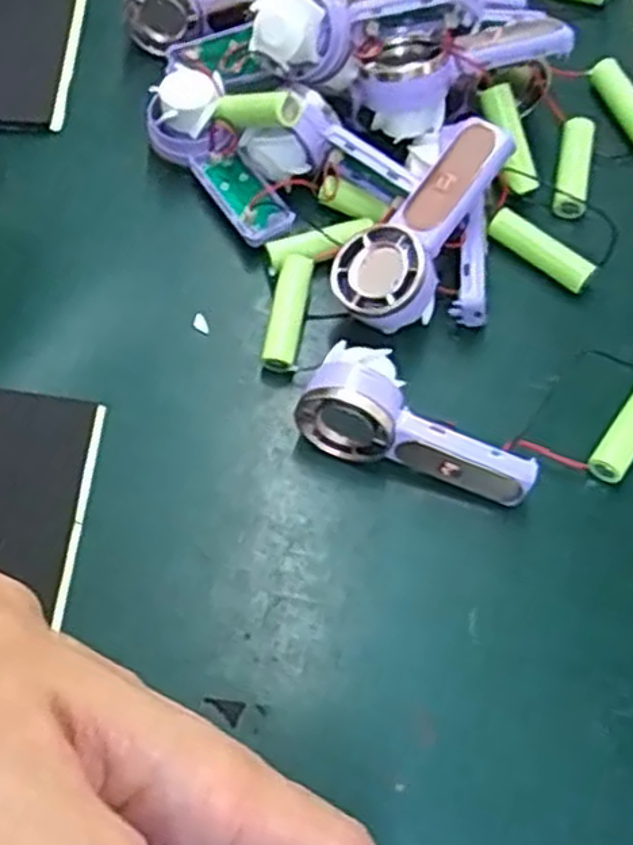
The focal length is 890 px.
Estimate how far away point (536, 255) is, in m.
0.397
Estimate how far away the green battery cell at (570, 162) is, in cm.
41.8
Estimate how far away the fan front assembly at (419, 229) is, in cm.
37.5
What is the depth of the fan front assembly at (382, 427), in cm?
35.0
